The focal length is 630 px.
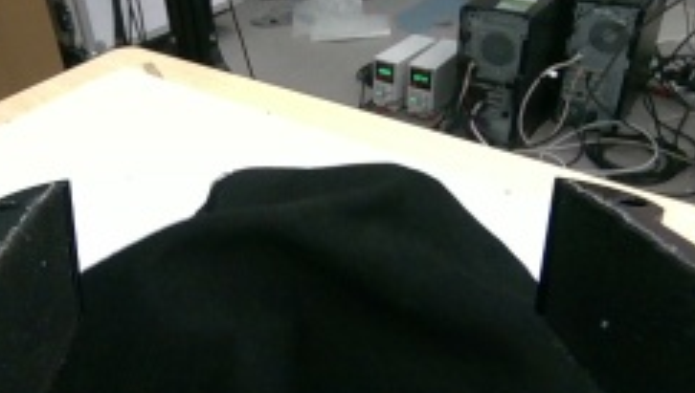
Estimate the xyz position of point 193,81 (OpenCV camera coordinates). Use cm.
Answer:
(-15.1, -11.3, 59.5)

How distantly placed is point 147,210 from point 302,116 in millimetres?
168

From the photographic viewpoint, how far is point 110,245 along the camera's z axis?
0.374m

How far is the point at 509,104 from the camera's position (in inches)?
61.59

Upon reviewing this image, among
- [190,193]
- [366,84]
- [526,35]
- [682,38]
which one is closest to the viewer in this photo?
[190,193]

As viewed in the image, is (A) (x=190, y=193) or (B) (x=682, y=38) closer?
(A) (x=190, y=193)

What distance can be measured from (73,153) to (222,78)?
17.7 cm

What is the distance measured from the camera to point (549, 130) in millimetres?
1661

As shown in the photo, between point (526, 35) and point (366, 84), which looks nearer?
point (526, 35)

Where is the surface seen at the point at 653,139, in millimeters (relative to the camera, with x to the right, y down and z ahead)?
(723, -140, 1636)

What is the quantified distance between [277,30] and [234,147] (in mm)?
2013

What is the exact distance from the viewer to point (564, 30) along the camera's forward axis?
159.6 cm

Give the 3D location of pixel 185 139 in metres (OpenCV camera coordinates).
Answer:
(-0.128, -0.045, 0.477)

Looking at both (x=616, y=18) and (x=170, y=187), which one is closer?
(x=170, y=187)

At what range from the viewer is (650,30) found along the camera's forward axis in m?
1.600

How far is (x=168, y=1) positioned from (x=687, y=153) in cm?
125.4

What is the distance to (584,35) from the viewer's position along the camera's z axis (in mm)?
1590

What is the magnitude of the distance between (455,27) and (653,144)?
94.1cm

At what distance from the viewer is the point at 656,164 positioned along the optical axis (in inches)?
61.27

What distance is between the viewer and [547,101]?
1643 mm

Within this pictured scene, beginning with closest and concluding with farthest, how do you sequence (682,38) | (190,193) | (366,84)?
1. (190,193)
2. (366,84)
3. (682,38)

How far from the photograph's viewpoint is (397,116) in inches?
70.26

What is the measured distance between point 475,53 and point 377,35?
0.807 meters
